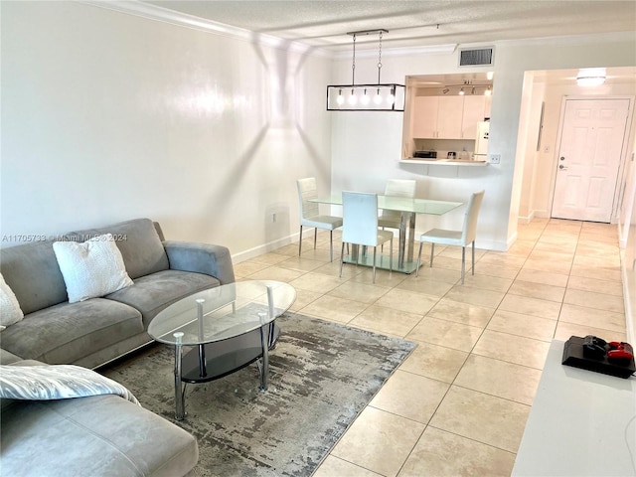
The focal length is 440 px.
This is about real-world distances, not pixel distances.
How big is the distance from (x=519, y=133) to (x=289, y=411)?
14.2ft

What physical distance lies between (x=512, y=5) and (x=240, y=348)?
3239 millimetres

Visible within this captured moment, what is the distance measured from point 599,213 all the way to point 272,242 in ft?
18.1

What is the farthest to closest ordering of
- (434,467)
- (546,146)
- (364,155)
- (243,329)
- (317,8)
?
(546,146) → (364,155) → (317,8) → (243,329) → (434,467)

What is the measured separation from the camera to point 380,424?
7.51ft

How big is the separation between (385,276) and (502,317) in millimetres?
1316

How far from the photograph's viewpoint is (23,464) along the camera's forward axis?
1412mm

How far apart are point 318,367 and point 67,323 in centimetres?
152

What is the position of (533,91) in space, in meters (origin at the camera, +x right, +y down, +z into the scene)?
(3.22, -2.20, 6.56)

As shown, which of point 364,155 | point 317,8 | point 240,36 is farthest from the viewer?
point 364,155

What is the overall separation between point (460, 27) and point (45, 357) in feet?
14.3

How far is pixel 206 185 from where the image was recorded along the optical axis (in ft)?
14.5

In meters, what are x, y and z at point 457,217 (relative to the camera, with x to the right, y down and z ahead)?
(1.85, -0.28, 5.81)

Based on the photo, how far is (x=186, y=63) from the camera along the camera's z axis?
3.99m

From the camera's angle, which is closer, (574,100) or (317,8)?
(317,8)

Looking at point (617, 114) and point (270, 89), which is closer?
point (270, 89)

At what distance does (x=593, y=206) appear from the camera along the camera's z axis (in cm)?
727

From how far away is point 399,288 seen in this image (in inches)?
167

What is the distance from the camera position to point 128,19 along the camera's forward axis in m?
3.46

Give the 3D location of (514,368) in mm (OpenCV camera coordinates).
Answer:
(1267, 837, 2824)

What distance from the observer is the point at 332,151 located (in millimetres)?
6395

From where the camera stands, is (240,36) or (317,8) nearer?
(317,8)

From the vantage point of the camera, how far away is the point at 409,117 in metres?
6.12
